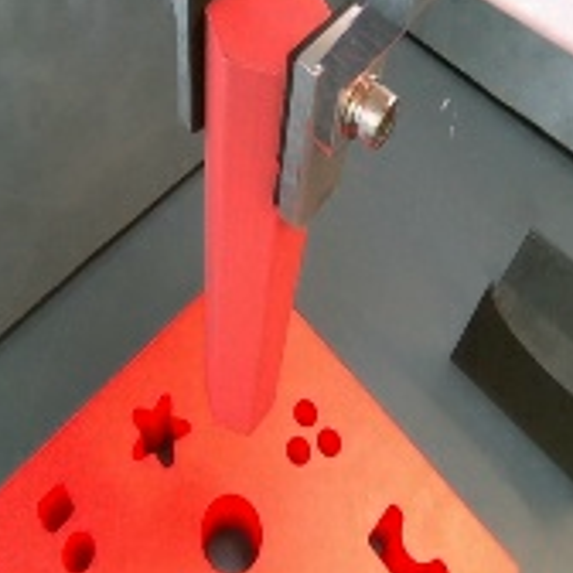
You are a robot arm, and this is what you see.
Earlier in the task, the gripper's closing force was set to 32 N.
Compute the depth of the red block at (52, 547) in camera coordinates. Answer in inches. Reply in plain English.
Answer: The picture puts the red block at (52, 547) at a depth of 11.6 in.
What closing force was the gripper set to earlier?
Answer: The gripper's closing force was set to 32 N.
Order the surface at (417, 216) and the surface at (230, 523) by distance to the camera: which is closest? Reply in plain English.
Answer: Depth-wise, of the surface at (417, 216) and the surface at (230, 523), the nearer is the surface at (230, 523).
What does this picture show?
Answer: A gripper holds a long red peg with flat sides above a red board that has holes of various shapes, on a grey surface.
Depth to the surface at (52, 206), please. Answer in inches. Reply in plain English.
Answer: The distance from the camera to the surface at (52, 206) is 16.1 in.
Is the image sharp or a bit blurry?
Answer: A bit blurry and low-resolution
